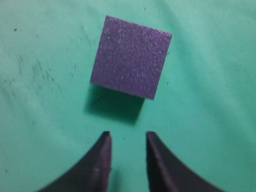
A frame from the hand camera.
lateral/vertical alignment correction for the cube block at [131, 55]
right by 0.2 in, then up by 1.2 in
